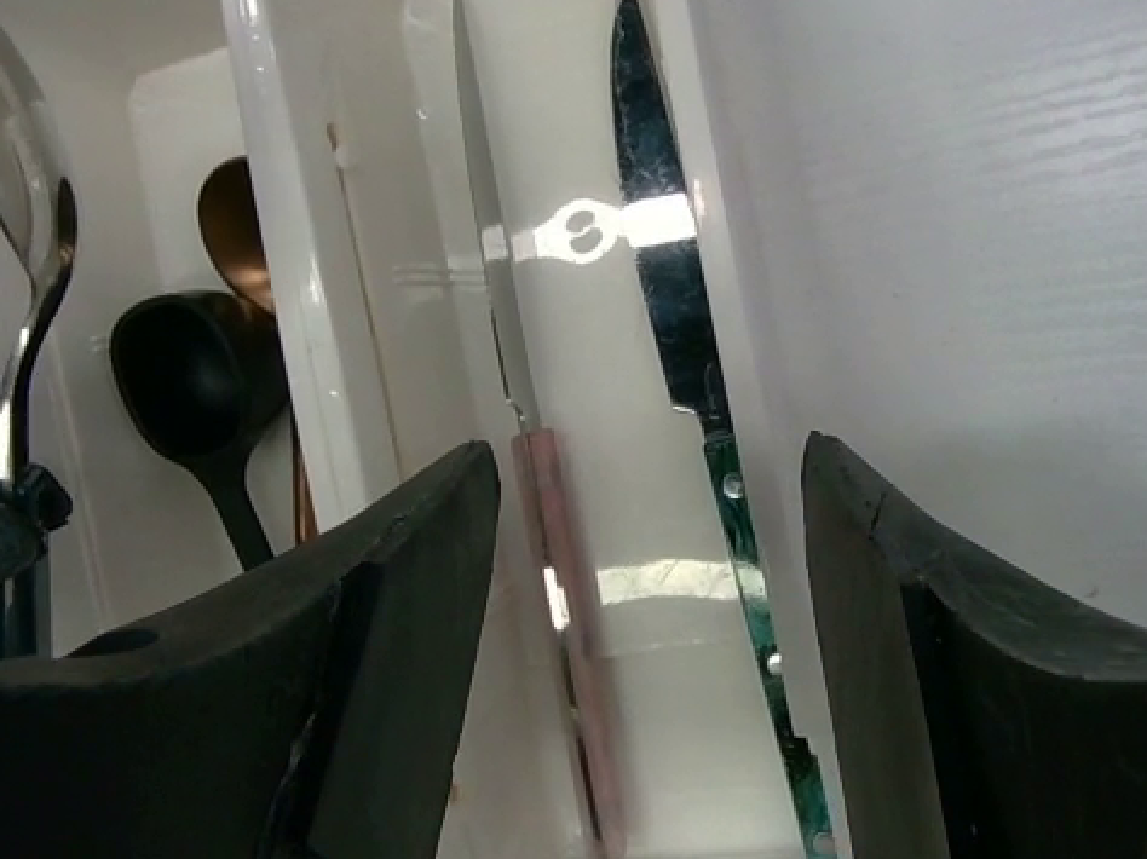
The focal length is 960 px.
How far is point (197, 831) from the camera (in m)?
0.060
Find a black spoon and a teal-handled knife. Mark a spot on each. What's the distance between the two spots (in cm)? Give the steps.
Black spoon: at (197, 354), depth ≈ 26.0 cm
Teal-handled knife: at (654, 180), depth ≈ 24.2 cm
Difference in the image plane ≈ 13.3 cm
Depth difference = 26.0 − 24.2 = 1.8 cm
Distance = √(difference in the image plane² + depth difference²) = √(13.3² + 1.8²) = 13.4 cm
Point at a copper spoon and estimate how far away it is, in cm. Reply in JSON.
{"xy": [228, 209], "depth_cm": 25.7}
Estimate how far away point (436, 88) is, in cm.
26.0
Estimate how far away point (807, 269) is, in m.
0.241
